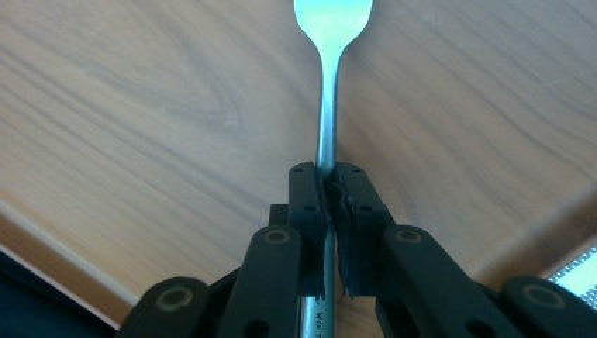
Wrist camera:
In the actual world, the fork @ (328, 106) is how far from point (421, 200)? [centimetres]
5.9 centimeters
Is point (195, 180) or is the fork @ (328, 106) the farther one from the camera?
point (195, 180)
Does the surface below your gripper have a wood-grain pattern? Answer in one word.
Yes
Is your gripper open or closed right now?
My gripper is closed on the handle of a fork.
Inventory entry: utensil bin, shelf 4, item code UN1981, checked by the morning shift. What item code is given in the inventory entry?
The item code is UN1981.
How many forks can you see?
I can see one fork.
